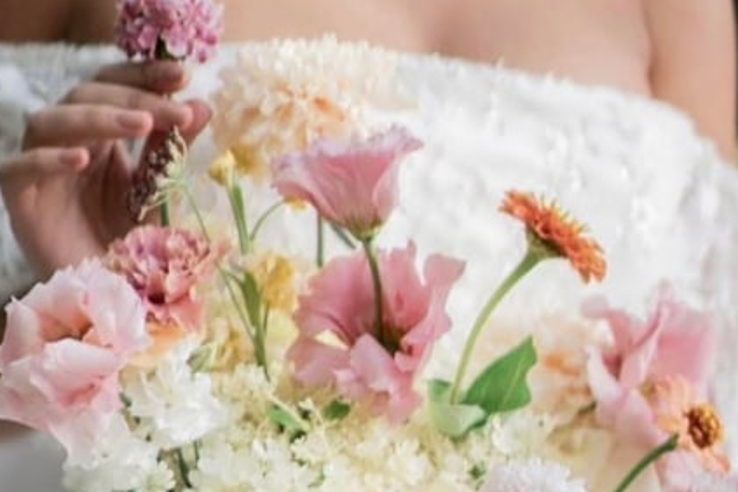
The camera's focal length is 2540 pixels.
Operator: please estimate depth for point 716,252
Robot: 4.8 feet.
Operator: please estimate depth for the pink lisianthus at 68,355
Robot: 3.5 feet.
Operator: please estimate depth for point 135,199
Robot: 4.0 feet.
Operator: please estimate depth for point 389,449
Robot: 3.6 feet.
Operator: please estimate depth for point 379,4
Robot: 4.6 feet.
